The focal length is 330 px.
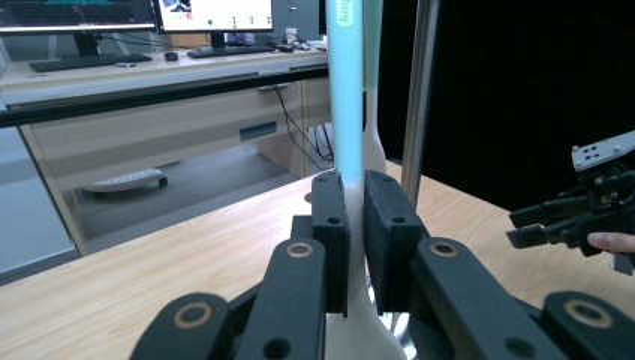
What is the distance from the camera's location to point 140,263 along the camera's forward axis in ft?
1.64

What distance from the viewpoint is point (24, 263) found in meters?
1.24

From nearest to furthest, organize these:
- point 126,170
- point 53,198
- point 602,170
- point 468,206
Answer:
point 602,170
point 468,206
point 53,198
point 126,170

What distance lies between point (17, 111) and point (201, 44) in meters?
1.21

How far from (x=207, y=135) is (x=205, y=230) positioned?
1.05 meters

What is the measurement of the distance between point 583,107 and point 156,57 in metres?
1.65

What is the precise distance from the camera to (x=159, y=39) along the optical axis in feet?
6.13

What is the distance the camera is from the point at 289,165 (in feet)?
6.63

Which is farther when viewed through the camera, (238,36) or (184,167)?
(184,167)

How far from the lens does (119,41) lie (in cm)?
178.4

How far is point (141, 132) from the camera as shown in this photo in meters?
1.36

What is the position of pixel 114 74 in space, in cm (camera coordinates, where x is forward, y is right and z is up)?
(121.3, -76.5, 39.8)

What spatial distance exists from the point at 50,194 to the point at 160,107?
52.4 cm

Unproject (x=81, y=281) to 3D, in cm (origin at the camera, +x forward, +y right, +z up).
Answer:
(46.9, -34.4, -14.7)

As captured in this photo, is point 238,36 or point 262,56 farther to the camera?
point 238,36

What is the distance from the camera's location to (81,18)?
138.5 centimetres

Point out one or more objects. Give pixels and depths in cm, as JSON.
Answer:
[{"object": "spatula", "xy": [348, 90], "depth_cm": 9.8}]

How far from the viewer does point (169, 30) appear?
1.58m
